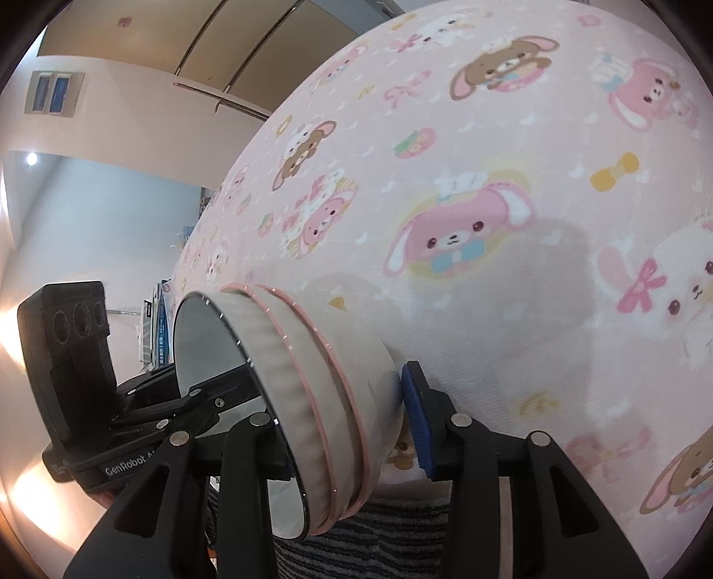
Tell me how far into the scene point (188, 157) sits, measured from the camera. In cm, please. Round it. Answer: 140 cm
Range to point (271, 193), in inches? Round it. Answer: 11 in
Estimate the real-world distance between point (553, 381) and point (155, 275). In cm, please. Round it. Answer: 307 cm
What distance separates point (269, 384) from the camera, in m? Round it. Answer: 0.07 m
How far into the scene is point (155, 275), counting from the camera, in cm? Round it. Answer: 227 cm
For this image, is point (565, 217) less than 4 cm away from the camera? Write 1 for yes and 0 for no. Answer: 0
